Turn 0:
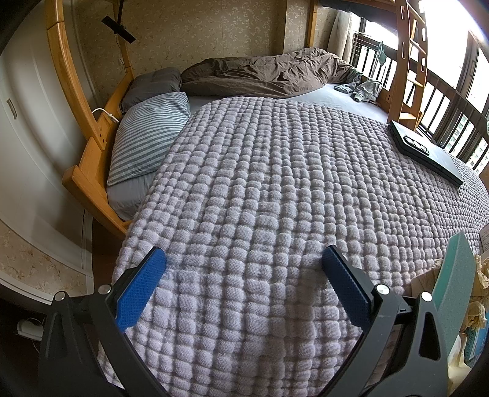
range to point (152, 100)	88.4cm
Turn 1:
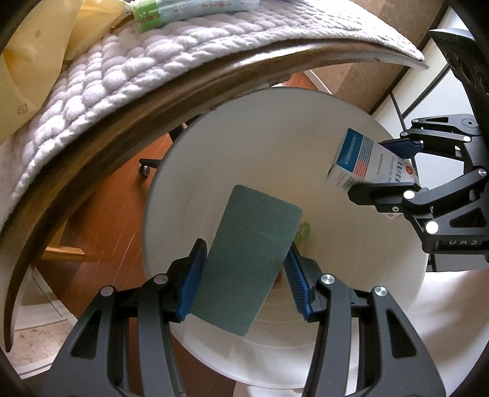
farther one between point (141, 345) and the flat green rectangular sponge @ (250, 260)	the flat green rectangular sponge @ (250, 260)
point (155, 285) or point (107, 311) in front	point (107, 311)
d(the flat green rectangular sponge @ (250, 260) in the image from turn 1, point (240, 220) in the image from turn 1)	2.1cm
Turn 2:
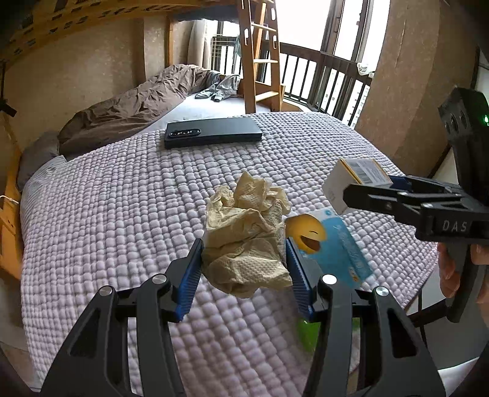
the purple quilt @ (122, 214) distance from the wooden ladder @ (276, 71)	150.5cm
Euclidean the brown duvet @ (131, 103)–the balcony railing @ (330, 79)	186.9cm
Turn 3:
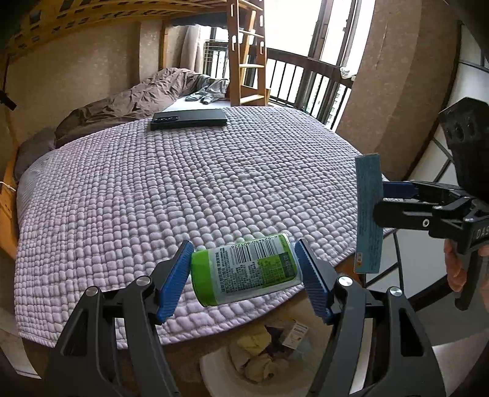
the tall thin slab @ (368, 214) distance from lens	11.4cm
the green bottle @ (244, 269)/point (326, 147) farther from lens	point (326, 147)
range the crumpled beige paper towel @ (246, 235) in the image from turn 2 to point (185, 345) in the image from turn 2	10.4cm
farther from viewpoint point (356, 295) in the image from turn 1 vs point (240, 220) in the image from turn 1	point (240, 220) in the image from turn 1
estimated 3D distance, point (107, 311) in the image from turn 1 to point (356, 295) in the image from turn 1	10.1cm
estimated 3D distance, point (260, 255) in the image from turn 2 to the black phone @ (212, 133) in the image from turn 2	23.3cm
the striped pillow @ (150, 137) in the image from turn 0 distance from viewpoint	69.6cm
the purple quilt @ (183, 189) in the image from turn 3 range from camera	22.8cm
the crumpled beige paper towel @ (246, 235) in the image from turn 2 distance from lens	9.4cm
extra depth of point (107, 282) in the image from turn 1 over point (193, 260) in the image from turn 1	63.9cm
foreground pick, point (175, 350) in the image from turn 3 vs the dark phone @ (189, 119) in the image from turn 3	point (175, 350) in the image from turn 3
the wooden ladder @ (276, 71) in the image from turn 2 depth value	121.3cm
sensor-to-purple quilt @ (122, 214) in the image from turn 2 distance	18.0cm
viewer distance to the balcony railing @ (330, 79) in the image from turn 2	145.0cm
